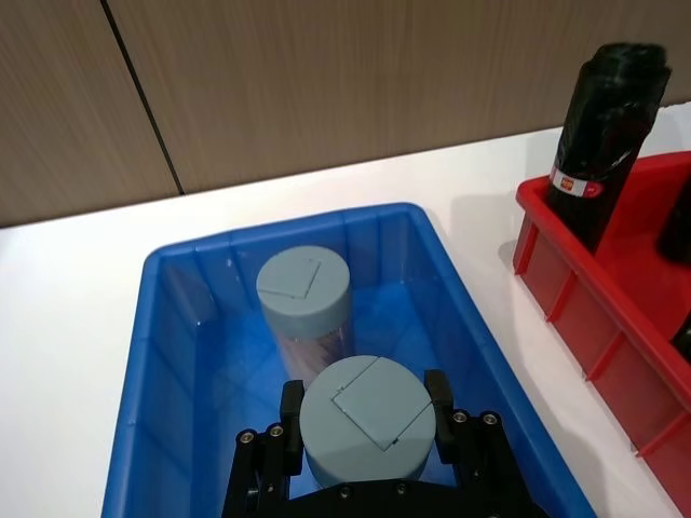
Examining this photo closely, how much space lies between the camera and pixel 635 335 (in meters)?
0.204

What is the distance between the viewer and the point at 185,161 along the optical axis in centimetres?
39.9

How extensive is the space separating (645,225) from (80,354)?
43.0 centimetres

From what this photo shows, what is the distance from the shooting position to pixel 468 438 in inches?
5.92

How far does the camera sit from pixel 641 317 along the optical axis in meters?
0.206

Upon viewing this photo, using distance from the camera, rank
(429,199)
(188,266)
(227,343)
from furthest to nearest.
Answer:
(429,199)
(227,343)
(188,266)

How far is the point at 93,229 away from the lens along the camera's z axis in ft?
1.271

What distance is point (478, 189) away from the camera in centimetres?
40.6

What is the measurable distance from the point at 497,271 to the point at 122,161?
0.339 metres

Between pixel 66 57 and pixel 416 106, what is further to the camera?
pixel 416 106

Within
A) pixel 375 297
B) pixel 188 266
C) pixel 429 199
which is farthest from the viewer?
pixel 429 199

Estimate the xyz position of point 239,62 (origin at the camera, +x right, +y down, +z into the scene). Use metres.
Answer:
(-0.091, -0.161, 0.354)

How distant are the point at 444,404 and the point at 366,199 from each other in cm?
26.6

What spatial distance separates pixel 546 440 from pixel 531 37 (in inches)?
15.17

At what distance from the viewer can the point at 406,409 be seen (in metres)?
0.159

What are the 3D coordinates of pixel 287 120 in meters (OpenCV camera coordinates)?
(-0.056, -0.126, 0.400)

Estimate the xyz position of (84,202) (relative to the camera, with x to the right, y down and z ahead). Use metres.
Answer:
(-0.249, -0.049, 0.400)

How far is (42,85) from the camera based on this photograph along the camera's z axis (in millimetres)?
328

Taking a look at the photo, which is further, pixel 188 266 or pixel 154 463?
pixel 188 266

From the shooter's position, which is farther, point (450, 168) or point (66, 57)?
point (450, 168)

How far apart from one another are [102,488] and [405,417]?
0.185m

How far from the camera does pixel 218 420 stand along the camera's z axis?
24.7 centimetres

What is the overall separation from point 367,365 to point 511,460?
6.0 cm
